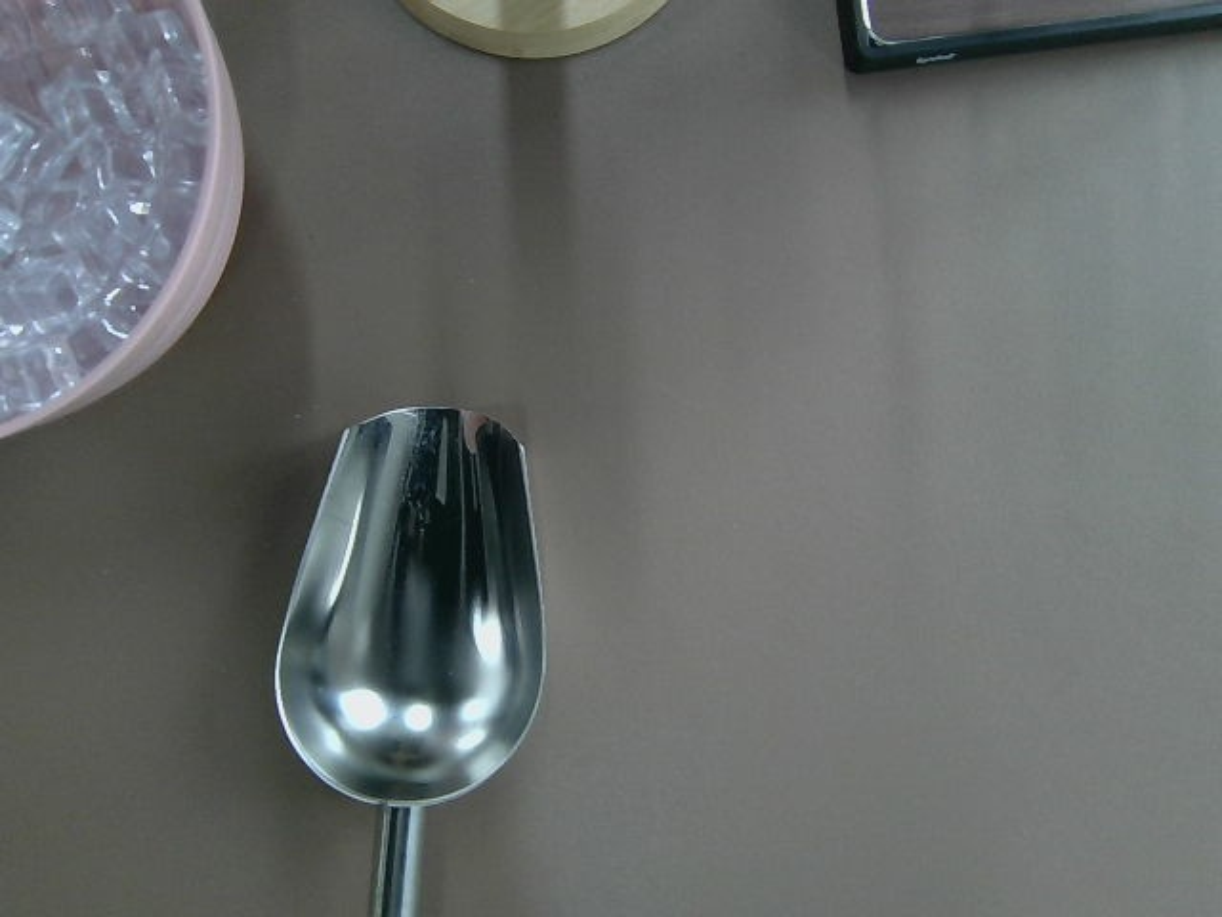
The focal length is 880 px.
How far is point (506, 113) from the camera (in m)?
0.367
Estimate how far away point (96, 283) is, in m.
0.302
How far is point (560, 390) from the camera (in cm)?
36.9
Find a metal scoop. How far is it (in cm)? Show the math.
Pixel: (411, 600)
Endpoints: (275, 661), (545, 661)
Size in pixels = 545 − 275 = 270 px
Physical size ≈ 10.0 cm
Distance = focal length × physical size / size in pixels = 880 × 10.0 / 270 = 32.6 cm
